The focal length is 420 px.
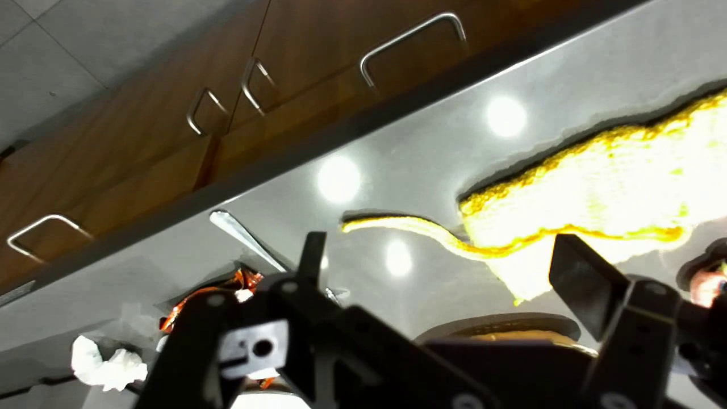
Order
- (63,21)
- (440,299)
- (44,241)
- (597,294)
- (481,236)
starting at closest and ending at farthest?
(597,294) < (481,236) < (440,299) < (44,241) < (63,21)

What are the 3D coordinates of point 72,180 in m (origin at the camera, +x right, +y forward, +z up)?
(-0.500, 0.714, 0.042)

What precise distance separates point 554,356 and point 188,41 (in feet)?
4.28

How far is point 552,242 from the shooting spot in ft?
1.31

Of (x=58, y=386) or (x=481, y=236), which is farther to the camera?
(x=58, y=386)

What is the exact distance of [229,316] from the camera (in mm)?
102

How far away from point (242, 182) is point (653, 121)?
34.9 cm

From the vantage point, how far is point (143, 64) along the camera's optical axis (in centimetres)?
122.3

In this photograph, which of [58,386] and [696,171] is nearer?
[696,171]

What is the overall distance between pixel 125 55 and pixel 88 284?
998 mm

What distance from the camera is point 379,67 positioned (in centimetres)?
42.1

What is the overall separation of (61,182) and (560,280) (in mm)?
867

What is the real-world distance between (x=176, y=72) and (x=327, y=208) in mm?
711

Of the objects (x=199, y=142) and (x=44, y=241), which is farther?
(x=44, y=241)

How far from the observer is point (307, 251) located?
0.14 meters

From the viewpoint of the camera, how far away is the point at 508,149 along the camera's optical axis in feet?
1.15

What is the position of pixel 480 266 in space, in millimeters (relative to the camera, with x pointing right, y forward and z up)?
(126, 454, -66)

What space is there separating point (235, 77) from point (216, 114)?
0.11 metres

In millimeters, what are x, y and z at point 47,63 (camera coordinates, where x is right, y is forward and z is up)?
(-929, 1220, 415)

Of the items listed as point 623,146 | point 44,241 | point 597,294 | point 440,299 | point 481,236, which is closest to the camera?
point 597,294

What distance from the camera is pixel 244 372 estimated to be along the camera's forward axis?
0.369 ft

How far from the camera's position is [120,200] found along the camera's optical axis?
51.9 centimetres

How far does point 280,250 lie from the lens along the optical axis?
422 millimetres
